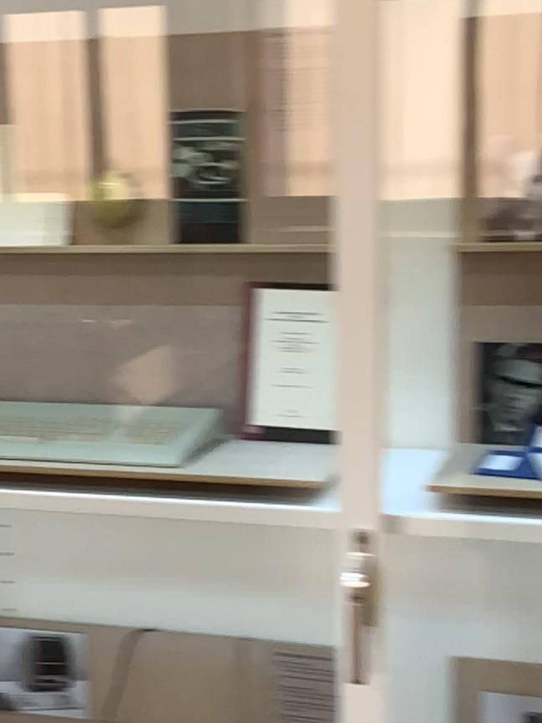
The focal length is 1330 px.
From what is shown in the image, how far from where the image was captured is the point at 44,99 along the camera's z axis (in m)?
2.03

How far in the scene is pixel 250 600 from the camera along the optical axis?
2.06 metres

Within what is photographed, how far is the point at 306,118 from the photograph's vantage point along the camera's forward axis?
1.91 m

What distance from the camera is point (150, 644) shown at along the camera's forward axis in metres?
2.15

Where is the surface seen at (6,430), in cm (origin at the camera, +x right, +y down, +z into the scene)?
(-40, 10, 197)

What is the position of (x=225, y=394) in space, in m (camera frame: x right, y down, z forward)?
(-0.07, 0.05, 1.99)

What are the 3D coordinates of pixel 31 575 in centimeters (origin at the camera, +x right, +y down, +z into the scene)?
(-40, 36, 220)

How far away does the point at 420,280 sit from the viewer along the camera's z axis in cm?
194

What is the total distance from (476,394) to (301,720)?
587 mm

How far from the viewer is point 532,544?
1.80 meters

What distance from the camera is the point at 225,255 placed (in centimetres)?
198

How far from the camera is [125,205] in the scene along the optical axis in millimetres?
2004

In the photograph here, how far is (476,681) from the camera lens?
2044mm
